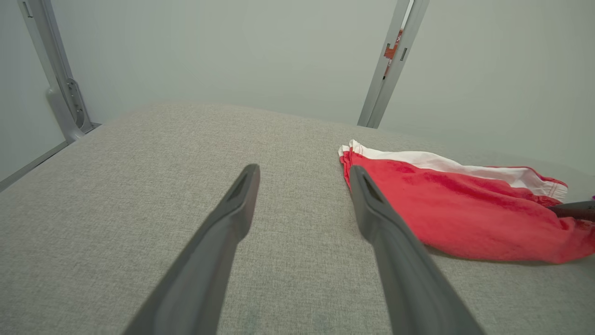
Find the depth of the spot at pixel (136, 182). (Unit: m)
0.237
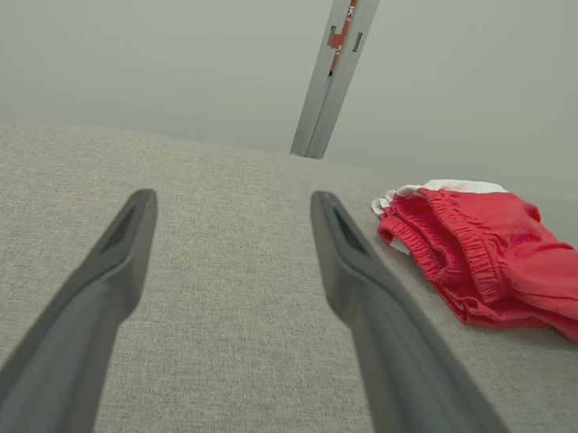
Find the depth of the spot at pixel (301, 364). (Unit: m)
0.241
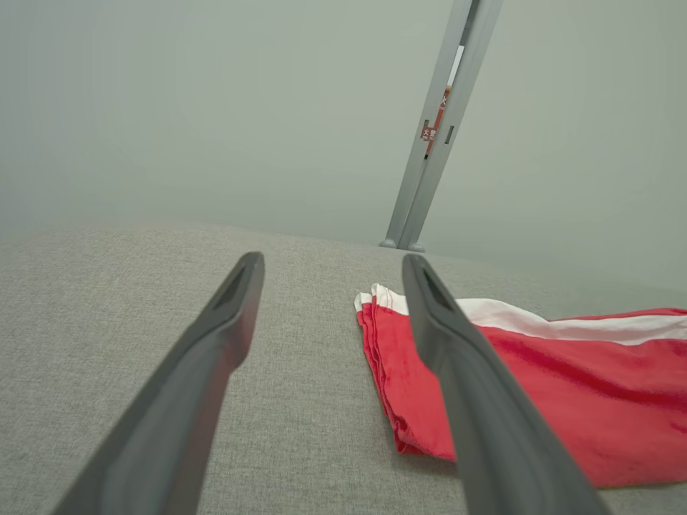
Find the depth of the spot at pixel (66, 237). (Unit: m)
0.347
